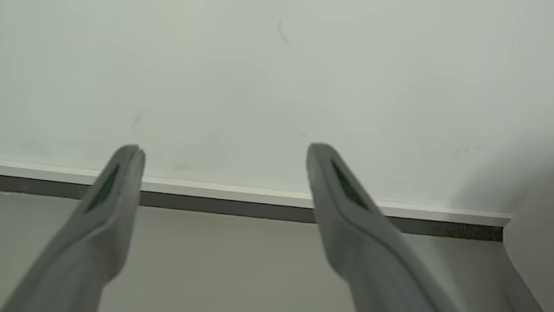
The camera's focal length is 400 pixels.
> I want the one farther from the camera, pixel <378, 310> or pixel <231, 237>. Tell me briefly.
I think pixel <231, 237>.
> What is the direct line distance between pixel <413, 189> and pixel <288, 197>? No need to be exact. Tell me briefly.
About 23 cm apart.
> Need the farther of pixel <30, 306> and pixel <288, 197> from the camera. Tell me briefly.
That would be pixel <288, 197>.
